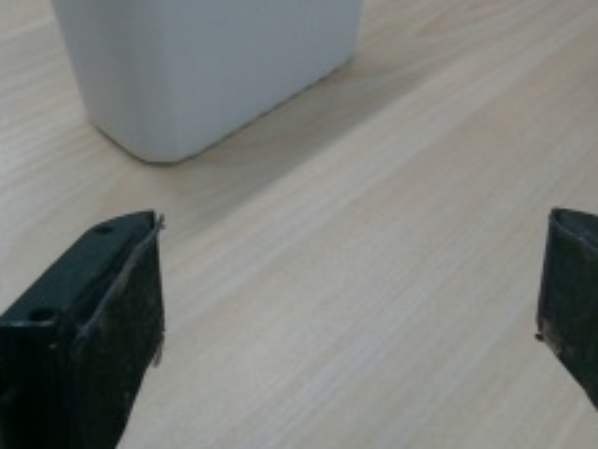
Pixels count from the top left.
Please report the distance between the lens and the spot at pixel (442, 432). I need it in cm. 18.1 centimeters.
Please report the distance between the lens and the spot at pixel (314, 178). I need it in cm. 25.2 centimeters.
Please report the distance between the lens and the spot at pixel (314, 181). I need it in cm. 25.2 centimeters.
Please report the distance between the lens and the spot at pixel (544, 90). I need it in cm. 31.0 centimeters.
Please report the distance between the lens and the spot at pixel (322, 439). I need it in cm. 17.7 centimeters.
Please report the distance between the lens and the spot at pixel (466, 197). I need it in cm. 25.1 centimeters.
